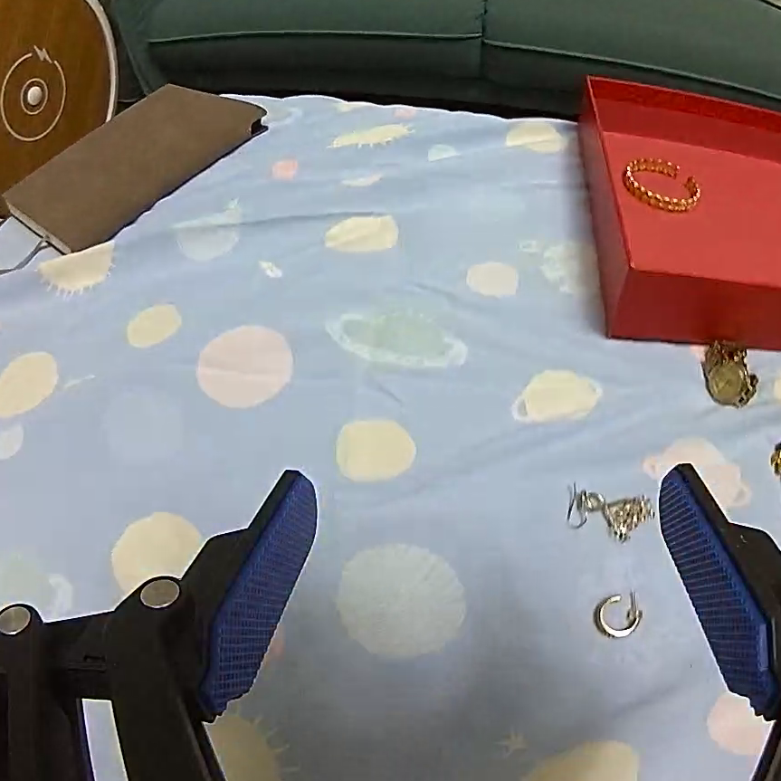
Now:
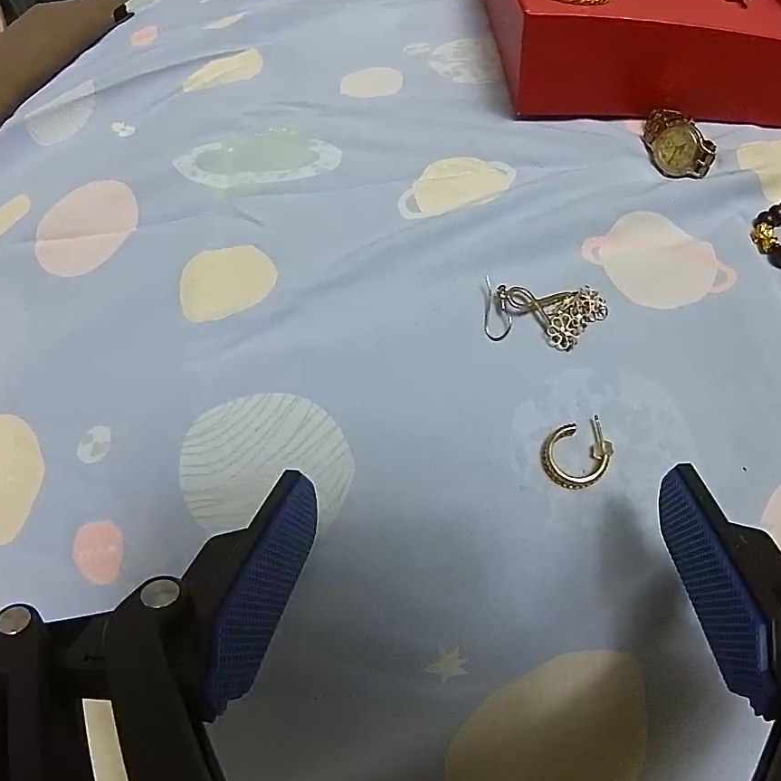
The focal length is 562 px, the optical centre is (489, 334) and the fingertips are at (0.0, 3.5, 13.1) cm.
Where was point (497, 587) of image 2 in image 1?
[553, 693]
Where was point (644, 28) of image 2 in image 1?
[717, 281]
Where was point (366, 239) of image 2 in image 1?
[486, 434]
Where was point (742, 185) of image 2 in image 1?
[773, 414]
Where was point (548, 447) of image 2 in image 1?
[600, 608]
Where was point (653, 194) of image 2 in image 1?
[703, 421]
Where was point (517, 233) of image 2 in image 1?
[598, 447]
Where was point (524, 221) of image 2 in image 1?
[604, 437]
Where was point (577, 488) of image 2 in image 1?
[615, 638]
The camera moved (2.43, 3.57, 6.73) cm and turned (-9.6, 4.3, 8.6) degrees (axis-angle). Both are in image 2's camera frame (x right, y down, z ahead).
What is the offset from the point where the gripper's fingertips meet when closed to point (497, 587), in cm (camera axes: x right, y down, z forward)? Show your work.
In image 1: (553, 693)
Lens distortion: too large to triangulate
Depth by eye ~ 12.5 cm
Right of the camera ~ 0.2 cm
Down from the camera ~ 6.1 cm
Offset = (right, down, depth) - fingertips = (0.2, 6.1, 12.5) - (0.0, 3.5, 13.1) = (0.2, 2.6, -0.6) cm
Between the fingers? no
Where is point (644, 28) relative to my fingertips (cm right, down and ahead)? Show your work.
In image 1: (717, 281)
Lens distortion: too large to triangulate
Depth by eye ~ 18.8 cm
Right of the camera ~ 6.0 cm
Down from the camera ~ -11.8 cm
Offset = (right, down, depth) - fingertips = (6.0, -11.8, 18.8) - (0.0, 3.5, 13.1) = (6.0, -15.3, 5.7) cm
Between the fingers? no
